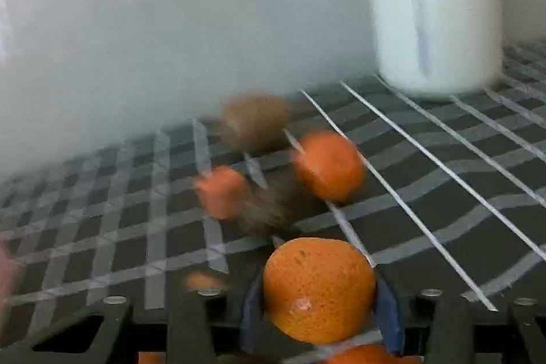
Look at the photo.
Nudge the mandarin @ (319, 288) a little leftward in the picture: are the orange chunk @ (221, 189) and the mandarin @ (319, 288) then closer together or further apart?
closer together
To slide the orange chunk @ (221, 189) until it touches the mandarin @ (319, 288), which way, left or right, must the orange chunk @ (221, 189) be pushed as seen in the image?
right
